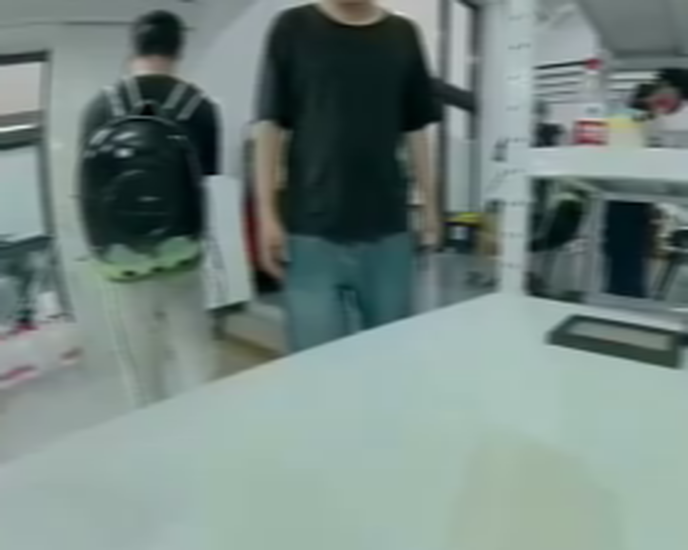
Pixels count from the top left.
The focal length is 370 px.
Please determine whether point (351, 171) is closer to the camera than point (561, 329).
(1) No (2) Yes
1
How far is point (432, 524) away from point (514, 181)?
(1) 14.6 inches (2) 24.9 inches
2
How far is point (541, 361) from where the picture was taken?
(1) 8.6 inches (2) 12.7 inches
2
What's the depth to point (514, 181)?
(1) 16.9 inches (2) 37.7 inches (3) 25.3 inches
3
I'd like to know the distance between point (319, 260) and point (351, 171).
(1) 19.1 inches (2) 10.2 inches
2
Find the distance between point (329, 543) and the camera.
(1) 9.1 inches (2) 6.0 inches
2
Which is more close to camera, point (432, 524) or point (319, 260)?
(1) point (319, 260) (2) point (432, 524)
2
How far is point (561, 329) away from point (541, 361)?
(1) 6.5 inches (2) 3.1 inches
2
